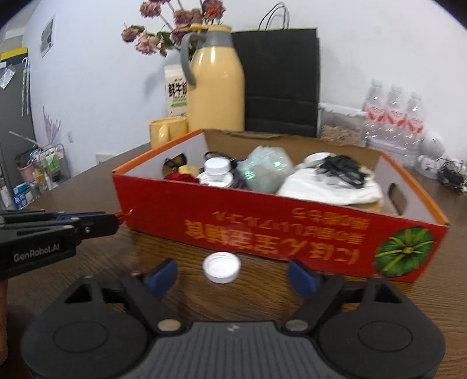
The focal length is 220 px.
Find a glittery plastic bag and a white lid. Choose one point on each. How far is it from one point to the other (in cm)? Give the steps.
Glittery plastic bag: pixel (266, 167), depth ≈ 23.0 cm
White lid: pixel (221, 267), depth ≈ 17.5 cm
Offset in the image plane ≈ 10.4 cm
Depth offset = 23.0 - 17.5 = 5.5 cm
Total distance = √(offset in the image plane² + depth offset²) = √(10.4² + 5.5²) = 11.8 cm
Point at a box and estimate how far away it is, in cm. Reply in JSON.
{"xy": [394, 244], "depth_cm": 13.8}
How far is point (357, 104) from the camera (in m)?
0.49
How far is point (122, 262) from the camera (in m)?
0.19
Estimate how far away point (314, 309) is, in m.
0.06
